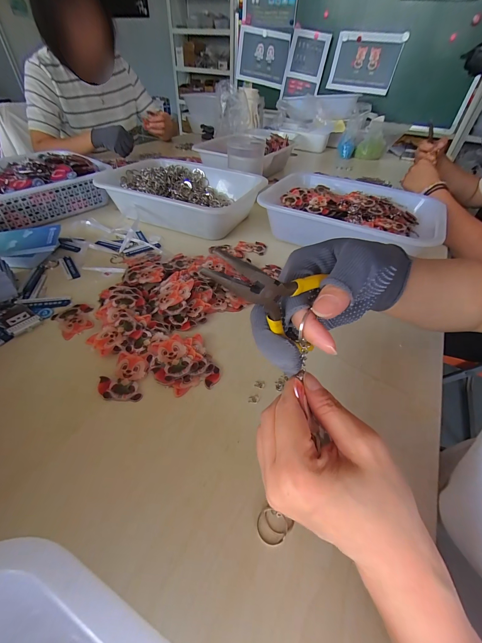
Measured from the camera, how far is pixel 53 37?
32.73 inches

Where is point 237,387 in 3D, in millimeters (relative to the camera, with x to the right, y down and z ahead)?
(-4, 77, 304)

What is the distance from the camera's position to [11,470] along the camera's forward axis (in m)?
0.24

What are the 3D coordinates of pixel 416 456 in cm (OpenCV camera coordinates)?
(17.4, 13.4, 25.9)

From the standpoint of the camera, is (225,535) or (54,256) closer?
(225,535)

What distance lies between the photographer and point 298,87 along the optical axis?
1.39 metres

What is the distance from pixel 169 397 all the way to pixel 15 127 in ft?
4.91

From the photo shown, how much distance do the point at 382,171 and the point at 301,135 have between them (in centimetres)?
37.1

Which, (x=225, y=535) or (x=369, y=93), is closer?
(x=225, y=535)

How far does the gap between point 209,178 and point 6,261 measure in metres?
0.46

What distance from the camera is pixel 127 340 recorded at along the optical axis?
1.090 ft

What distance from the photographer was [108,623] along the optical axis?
122 millimetres

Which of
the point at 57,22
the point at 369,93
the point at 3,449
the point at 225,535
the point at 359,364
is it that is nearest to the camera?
the point at 225,535

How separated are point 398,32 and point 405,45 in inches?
2.58

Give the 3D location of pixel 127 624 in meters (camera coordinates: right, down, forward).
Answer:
(-0.053, 0.142, 0.122)

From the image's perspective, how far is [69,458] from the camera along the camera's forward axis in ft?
0.80

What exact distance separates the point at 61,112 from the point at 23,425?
115.7 centimetres

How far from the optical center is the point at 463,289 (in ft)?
0.87

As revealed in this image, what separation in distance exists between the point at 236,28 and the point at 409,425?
2067mm

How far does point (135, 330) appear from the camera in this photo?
1.110ft

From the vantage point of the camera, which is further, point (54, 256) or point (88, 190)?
point (88, 190)

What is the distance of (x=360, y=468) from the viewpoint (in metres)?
0.14

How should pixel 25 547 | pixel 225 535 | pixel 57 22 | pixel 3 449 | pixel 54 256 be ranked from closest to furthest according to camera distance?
pixel 25 547
pixel 225 535
pixel 3 449
pixel 54 256
pixel 57 22
